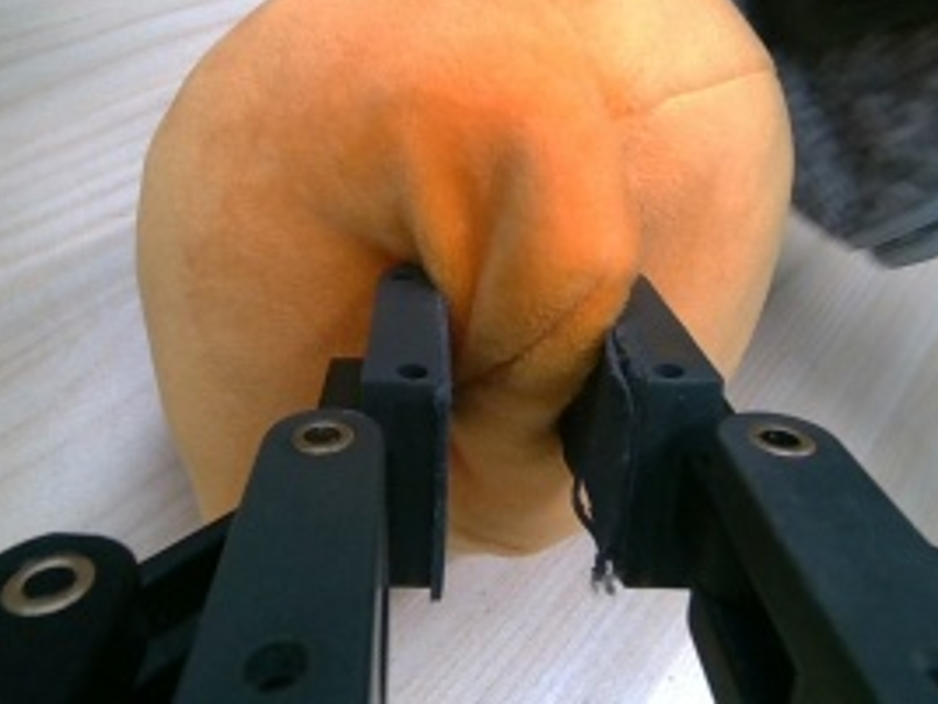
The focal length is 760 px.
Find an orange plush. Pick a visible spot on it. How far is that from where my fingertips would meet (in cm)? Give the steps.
Where the fingertips would meet: pixel (505, 334), depth ≈ 11.4 cm
Orange plush: pixel (470, 162), depth ≈ 8.7 cm
Forward = object depth − fingertip depth = 8.7 − 11.4 = -2.7 cm
Right of the fingertips ≈ -0.6 cm
Down from the fingertips ≈ -2.1 cm
Straight-line distance = √(forward² + right² + down²) = √((-2.7)² + (-0.6)² + (-2.1)²) = 3.5 cm
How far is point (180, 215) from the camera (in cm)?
10.1
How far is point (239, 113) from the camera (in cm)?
9.6
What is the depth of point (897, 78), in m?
0.17
